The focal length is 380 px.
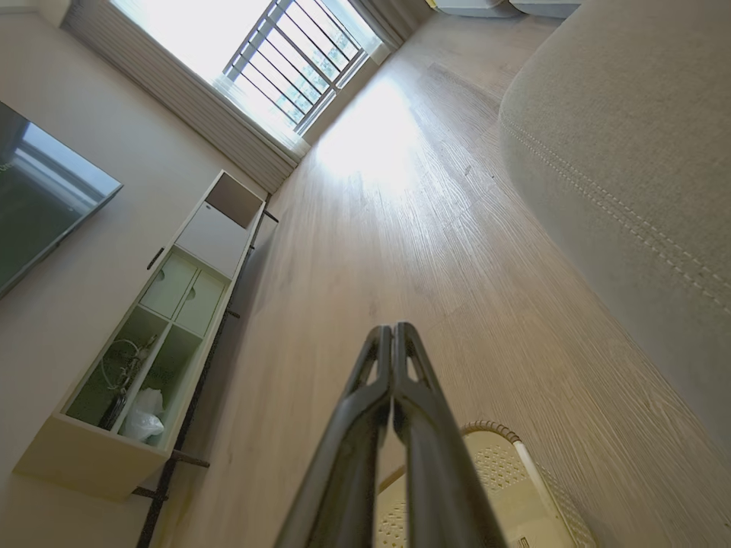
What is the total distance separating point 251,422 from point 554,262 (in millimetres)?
1056

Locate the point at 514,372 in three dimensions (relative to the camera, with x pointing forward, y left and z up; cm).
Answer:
(61.0, -24.5, -16.3)

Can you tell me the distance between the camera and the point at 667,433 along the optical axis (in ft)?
1.356

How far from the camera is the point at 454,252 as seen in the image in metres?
0.924

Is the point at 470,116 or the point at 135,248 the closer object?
the point at 470,116

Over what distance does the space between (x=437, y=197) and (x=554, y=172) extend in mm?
860

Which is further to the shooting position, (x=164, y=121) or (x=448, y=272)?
(x=164, y=121)

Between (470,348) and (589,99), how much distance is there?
50.8 centimetres

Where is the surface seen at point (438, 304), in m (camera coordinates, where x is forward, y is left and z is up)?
(0.857, -0.168, -0.070)

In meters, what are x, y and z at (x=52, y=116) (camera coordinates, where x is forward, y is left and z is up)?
(2.318, 1.869, 0.940)

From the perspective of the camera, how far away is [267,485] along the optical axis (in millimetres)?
986

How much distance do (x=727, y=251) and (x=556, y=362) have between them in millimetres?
450

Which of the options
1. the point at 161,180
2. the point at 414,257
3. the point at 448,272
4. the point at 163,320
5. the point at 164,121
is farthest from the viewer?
the point at 164,121

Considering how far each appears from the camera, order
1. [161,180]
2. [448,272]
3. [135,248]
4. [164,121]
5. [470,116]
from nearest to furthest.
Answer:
1. [448,272]
2. [470,116]
3. [135,248]
4. [161,180]
5. [164,121]

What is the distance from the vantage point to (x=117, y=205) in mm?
2234

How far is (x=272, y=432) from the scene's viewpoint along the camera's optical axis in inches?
43.79

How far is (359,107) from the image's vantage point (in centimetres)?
297.3

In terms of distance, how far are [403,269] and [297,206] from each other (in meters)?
1.695

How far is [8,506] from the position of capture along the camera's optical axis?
1.172 metres

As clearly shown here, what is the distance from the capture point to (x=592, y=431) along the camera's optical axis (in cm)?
47.6

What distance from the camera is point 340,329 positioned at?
1145mm

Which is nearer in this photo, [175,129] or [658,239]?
[658,239]

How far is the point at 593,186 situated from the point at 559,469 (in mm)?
394
